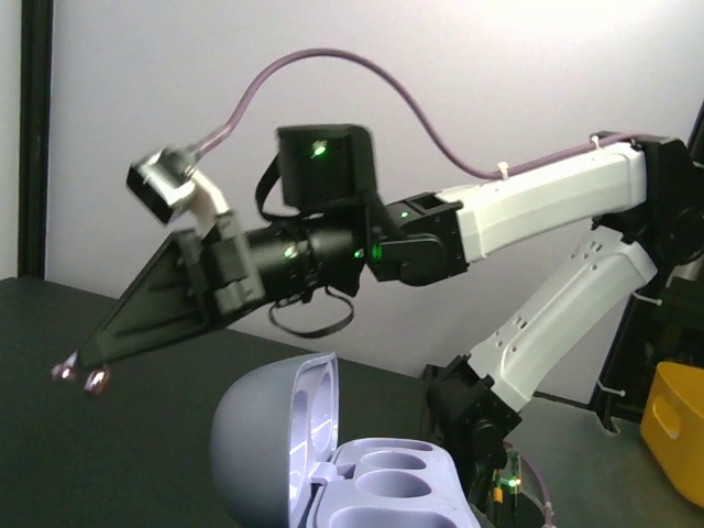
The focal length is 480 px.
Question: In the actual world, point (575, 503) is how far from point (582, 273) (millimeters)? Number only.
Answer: 292

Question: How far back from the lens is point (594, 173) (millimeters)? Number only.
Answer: 392

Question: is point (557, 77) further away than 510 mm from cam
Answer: Yes

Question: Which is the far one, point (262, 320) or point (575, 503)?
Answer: point (262, 320)

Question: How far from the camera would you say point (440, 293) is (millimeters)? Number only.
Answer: 778

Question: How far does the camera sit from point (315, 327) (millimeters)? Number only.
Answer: 828

